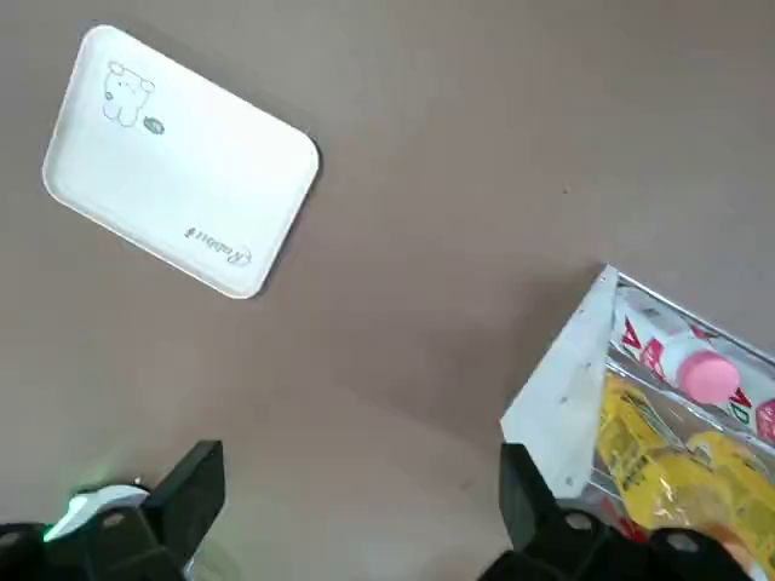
Let's figure out how wide the red cap near <709, 378> is. Give it in mm. No need to be exact.
=> 42 mm
